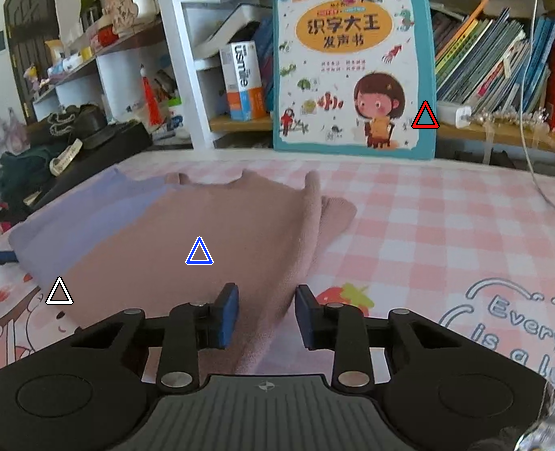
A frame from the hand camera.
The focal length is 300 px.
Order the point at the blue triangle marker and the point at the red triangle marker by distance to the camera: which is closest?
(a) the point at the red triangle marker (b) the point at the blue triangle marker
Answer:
b
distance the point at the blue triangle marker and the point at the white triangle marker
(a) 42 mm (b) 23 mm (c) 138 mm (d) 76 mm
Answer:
c
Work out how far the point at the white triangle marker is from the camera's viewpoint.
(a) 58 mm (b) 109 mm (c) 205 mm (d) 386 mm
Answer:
c
